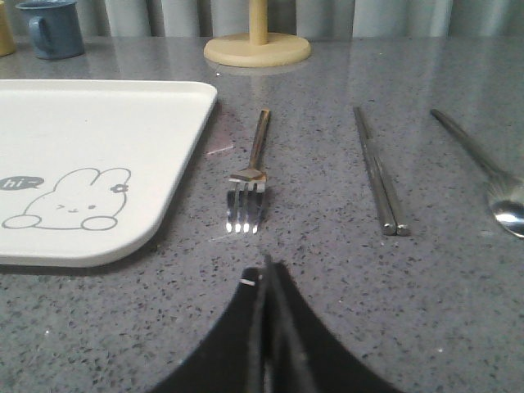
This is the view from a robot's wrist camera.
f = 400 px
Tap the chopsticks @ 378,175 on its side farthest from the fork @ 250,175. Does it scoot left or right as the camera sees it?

Left

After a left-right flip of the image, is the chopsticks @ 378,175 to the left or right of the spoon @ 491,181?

Right

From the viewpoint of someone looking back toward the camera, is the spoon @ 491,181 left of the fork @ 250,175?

Yes

